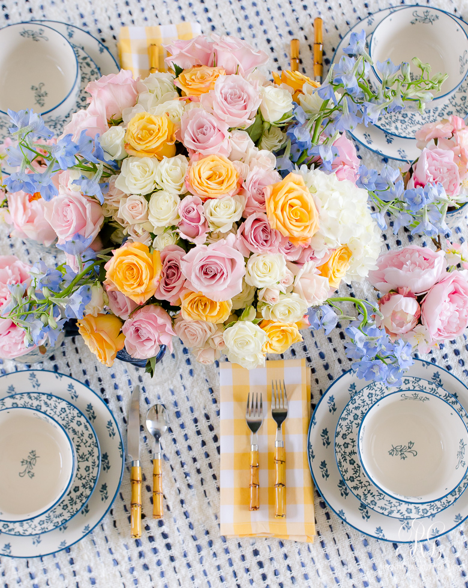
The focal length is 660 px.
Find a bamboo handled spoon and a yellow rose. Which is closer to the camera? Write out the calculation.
Bamboo handled spoon: at (157, 432), depth ≈ 103.4 cm
Yellow rose: at (292, 209), depth ≈ 68.8 cm
Compare the depths: 68.8 < 103.4
Answer: yellow rose
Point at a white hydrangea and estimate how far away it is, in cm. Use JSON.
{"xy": [344, 220], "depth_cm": 71.6}
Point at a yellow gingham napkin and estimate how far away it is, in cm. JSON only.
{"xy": [266, 449], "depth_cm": 103.9}
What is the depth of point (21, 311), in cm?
74.4
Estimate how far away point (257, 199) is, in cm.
72.5
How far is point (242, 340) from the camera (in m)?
0.734
